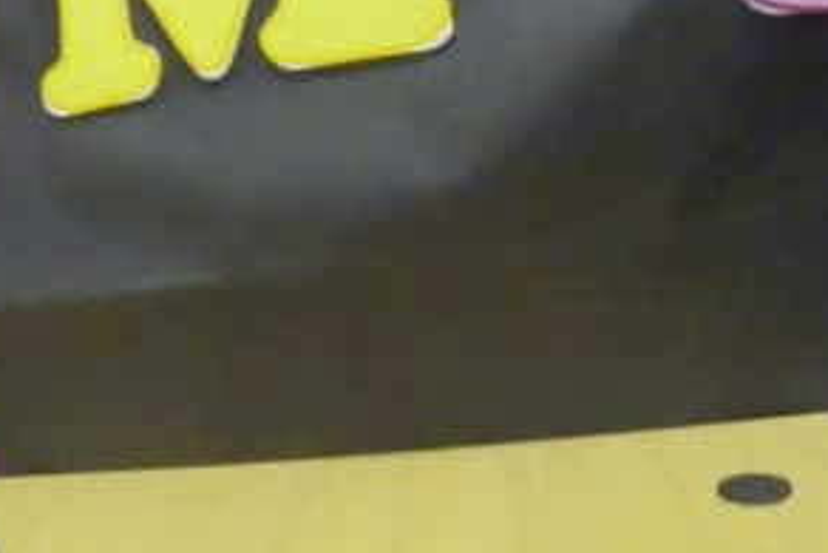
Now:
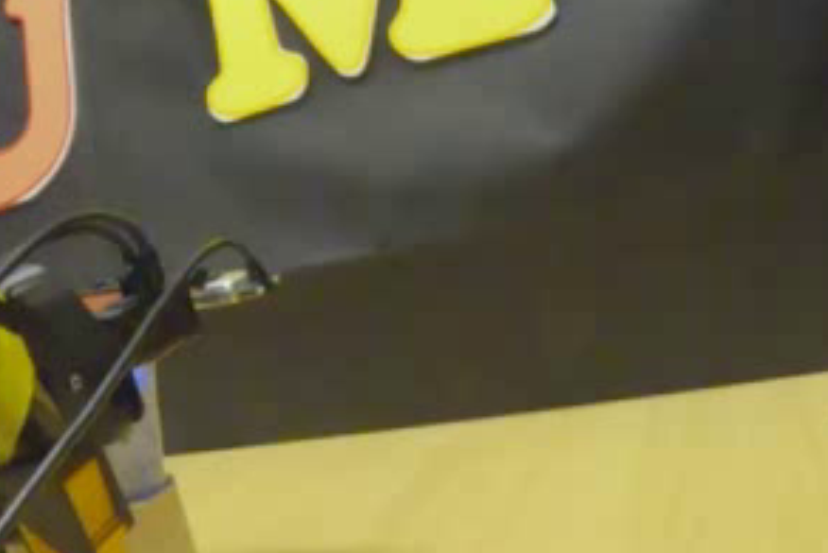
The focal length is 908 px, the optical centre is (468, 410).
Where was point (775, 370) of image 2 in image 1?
[631, 423]
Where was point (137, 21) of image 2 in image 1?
out of view
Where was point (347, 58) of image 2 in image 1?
[208, 57]
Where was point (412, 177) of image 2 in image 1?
[269, 200]
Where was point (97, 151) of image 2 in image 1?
out of view
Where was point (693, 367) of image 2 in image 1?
[549, 417]
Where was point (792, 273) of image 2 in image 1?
[663, 329]
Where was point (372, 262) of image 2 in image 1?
[211, 286]
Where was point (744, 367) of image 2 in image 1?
[602, 419]
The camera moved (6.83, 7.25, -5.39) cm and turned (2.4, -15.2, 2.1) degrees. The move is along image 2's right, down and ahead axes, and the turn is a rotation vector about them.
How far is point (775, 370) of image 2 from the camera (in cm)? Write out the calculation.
Match in image 1: (631, 423)
Lens distortion: too large to triangulate
Depth by eye ≈ 72.7 cm
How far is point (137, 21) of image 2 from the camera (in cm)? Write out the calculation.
Match in image 1: out of view, so can't triangulate
Depth by eye ≈ 83.6 cm
